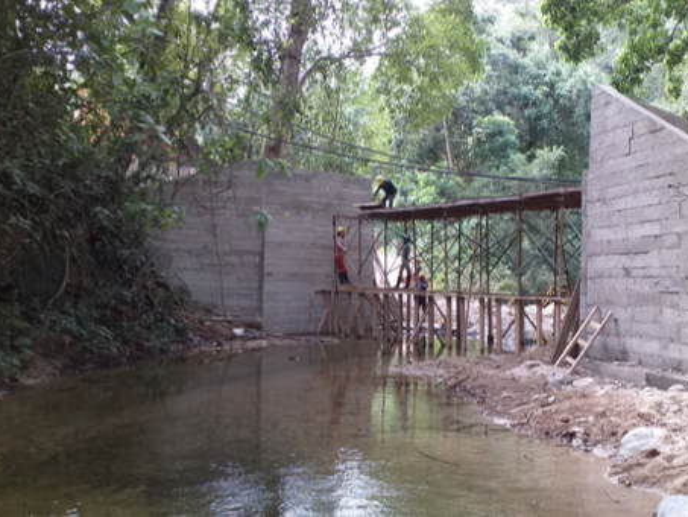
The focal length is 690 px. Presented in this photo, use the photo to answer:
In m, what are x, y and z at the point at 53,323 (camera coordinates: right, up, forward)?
(-5.18, -1.16, 12.90)

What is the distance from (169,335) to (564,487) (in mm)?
11602

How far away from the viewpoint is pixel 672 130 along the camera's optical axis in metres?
8.37

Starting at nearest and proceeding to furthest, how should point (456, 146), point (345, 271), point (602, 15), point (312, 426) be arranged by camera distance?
point (312, 426) → point (602, 15) → point (345, 271) → point (456, 146)

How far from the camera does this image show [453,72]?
22.4 metres

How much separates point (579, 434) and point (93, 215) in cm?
1091

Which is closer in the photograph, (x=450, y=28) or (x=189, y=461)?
(x=189, y=461)

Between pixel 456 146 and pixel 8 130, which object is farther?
pixel 456 146

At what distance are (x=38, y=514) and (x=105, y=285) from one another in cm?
1040

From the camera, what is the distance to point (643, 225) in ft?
29.1

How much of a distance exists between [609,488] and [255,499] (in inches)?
115

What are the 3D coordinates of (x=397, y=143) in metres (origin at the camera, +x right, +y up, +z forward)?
(2.30, 4.93, 29.68)

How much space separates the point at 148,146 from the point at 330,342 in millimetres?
7696

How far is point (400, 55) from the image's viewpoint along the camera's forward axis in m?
22.3

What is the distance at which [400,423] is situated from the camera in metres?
8.45

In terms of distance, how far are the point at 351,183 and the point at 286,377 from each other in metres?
9.31

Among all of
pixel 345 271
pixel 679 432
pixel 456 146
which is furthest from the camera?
pixel 456 146

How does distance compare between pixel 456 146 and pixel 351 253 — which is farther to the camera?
pixel 456 146

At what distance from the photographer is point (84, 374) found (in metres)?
12.3

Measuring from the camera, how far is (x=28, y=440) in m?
7.70

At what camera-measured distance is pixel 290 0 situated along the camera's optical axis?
1956 centimetres

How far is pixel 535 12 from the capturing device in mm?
33873

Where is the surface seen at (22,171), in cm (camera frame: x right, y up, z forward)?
(-505, 138, 1138)
